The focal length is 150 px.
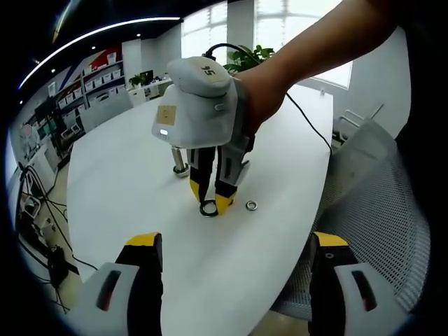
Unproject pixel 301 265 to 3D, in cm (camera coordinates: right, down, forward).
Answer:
(9.8, 13.1, 16.0)

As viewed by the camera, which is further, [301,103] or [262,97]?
[301,103]

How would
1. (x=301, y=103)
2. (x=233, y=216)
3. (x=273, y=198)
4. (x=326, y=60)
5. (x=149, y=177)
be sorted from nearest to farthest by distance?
1. (x=326, y=60)
2. (x=233, y=216)
3. (x=273, y=198)
4. (x=149, y=177)
5. (x=301, y=103)

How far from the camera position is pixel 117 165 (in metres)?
0.328

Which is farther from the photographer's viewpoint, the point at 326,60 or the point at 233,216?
the point at 233,216

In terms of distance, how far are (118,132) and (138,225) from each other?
1.755ft

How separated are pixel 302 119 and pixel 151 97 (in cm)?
355.4

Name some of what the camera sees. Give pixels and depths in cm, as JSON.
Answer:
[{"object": "upright large bolt", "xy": [180, 164], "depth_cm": 27.8}, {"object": "small washer", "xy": [252, 206], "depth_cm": 24.2}]

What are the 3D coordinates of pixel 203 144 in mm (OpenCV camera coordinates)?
(-21, -21, 114)

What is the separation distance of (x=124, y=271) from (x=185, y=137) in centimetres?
9.9

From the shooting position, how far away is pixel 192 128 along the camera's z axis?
103 millimetres

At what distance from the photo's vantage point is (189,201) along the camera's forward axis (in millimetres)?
249

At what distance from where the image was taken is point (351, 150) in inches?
11.54

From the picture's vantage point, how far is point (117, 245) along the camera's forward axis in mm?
166

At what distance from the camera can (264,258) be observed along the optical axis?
0.174m

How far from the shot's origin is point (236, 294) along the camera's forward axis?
134 mm

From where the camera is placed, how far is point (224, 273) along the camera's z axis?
0.158 metres

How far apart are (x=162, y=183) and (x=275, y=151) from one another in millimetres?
277
